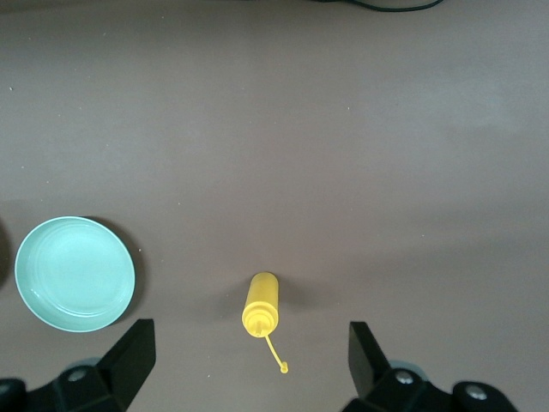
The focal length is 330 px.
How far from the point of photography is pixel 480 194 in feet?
1.80

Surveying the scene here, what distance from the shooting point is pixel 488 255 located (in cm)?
56.3

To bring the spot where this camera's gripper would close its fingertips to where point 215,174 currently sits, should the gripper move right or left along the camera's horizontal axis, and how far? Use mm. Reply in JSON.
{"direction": "left", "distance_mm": 89}

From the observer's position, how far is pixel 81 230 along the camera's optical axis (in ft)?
1.82

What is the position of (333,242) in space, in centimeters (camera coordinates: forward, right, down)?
(56.0, 9.6, 5.8)

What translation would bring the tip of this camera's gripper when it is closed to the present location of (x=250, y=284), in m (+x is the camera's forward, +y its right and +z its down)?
(0.407, -0.035, 0.072)

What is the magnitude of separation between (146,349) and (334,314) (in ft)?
1.57

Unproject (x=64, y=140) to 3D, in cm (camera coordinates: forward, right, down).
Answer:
(54.2, -34.9, -11.1)

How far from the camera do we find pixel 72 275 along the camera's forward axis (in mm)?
566

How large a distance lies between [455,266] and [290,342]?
0.32 meters

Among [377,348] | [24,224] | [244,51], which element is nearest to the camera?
[377,348]

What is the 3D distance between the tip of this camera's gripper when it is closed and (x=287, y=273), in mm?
408

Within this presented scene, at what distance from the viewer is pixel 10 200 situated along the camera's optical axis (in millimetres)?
555

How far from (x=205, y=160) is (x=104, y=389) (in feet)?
1.52

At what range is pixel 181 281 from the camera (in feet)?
1.87

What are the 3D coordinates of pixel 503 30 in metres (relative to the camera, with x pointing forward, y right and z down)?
(0.518, 0.357, -0.279)

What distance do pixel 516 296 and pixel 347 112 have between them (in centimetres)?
43.4

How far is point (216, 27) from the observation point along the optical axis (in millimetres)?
519

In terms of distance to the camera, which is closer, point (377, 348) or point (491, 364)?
point (377, 348)

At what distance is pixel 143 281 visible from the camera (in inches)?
22.50

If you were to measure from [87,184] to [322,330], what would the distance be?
0.47 meters

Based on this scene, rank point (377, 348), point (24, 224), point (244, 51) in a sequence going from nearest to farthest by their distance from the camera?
1. point (377, 348)
2. point (244, 51)
3. point (24, 224)

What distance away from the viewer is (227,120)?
537mm

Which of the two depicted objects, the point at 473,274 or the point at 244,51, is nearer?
the point at 244,51

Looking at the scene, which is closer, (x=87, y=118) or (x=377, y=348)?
(x=377, y=348)

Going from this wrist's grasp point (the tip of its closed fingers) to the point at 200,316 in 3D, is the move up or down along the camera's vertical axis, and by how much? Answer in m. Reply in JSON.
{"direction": "down", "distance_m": 0.130}

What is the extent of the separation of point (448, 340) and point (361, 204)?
29.0cm
